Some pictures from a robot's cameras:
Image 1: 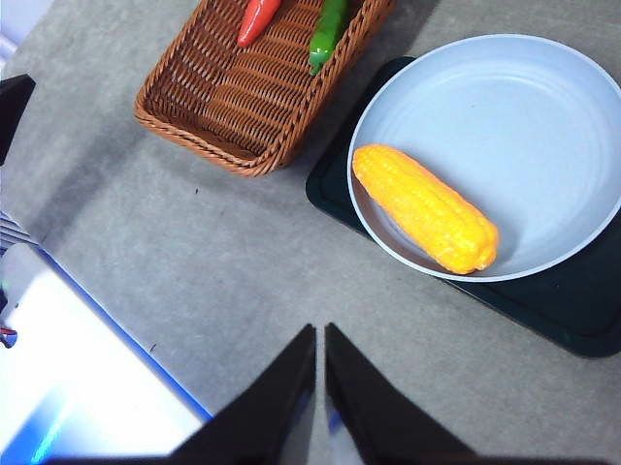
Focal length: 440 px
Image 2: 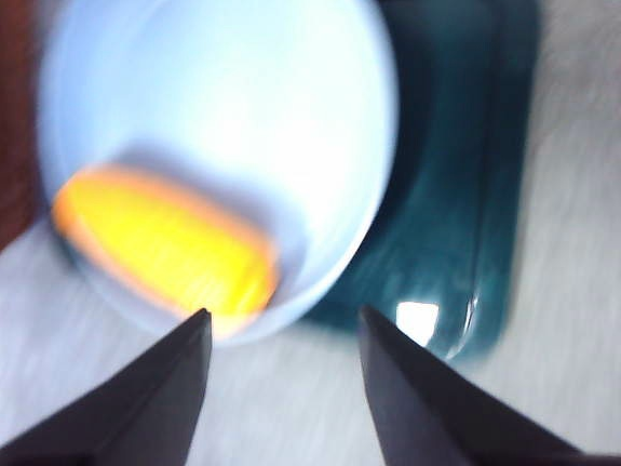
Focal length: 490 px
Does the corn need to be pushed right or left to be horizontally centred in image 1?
Left.
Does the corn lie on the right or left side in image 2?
Left.
